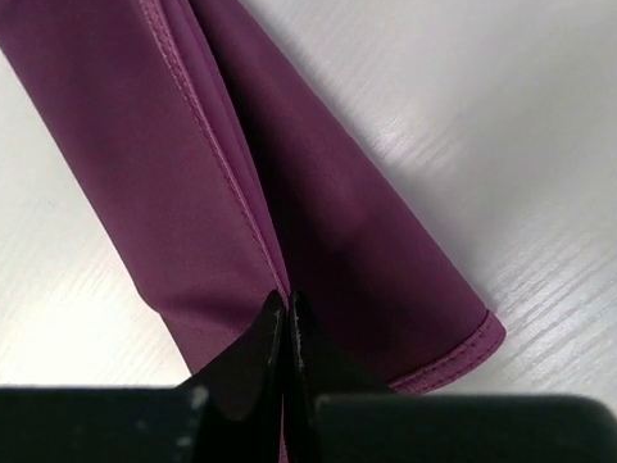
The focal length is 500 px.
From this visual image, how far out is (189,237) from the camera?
17.0 cm

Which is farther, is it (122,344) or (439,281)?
(122,344)

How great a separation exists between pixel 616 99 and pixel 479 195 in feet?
0.140

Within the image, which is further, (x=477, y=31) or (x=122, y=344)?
(x=122, y=344)

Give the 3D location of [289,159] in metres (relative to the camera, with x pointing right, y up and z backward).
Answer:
(-0.006, 0.022, -0.152)

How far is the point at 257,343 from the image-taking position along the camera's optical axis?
0.326 ft

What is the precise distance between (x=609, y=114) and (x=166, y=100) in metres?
0.133

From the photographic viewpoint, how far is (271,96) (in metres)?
0.151

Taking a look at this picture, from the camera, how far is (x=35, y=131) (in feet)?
0.640

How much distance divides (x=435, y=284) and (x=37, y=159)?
6.28 inches

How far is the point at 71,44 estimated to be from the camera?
0.576 ft

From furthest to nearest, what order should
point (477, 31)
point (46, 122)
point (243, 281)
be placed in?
point (46, 122) > point (243, 281) > point (477, 31)

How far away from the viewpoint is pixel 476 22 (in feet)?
0.466

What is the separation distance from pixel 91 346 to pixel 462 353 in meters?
0.147

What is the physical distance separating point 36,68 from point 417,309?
16.0 cm

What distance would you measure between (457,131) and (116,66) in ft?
0.379

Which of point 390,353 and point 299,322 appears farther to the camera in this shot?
point 390,353

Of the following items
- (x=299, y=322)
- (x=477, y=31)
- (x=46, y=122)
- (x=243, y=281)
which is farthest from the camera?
(x=46, y=122)

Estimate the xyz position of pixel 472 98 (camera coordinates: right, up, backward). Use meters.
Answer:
(0.047, 0.038, -0.146)

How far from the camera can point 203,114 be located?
15.3 centimetres

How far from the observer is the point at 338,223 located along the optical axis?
151 mm

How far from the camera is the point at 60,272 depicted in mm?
203

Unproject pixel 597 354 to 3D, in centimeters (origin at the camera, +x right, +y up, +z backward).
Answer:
(8.5, -3.6, -14.8)
